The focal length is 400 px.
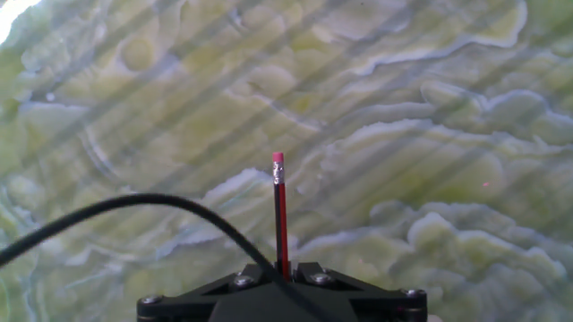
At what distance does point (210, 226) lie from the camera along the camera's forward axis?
0.32 metres

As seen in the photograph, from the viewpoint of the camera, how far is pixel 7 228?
0.33 metres

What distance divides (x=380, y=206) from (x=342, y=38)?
0.14 metres

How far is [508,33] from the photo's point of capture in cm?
31.2

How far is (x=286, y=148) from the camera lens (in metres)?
0.32

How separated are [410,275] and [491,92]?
0.15m

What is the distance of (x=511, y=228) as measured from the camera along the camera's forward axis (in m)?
0.31

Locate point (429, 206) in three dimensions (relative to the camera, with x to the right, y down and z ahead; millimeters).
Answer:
(109, 38, 315)

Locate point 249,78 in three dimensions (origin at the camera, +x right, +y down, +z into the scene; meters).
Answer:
(-0.032, -0.063, 0.322)

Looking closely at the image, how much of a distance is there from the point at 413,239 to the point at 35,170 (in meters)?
0.31

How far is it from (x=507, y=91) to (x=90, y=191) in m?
0.34

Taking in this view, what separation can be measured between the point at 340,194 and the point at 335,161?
0.087 ft

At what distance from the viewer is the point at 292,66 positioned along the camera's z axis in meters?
0.32

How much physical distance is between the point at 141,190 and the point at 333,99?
0.17 m

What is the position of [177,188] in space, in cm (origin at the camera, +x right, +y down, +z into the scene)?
(-8.9, 2.5, 32.5)

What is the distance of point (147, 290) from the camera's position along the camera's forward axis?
326mm

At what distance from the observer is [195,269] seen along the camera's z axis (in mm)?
324

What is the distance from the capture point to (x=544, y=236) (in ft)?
1.02
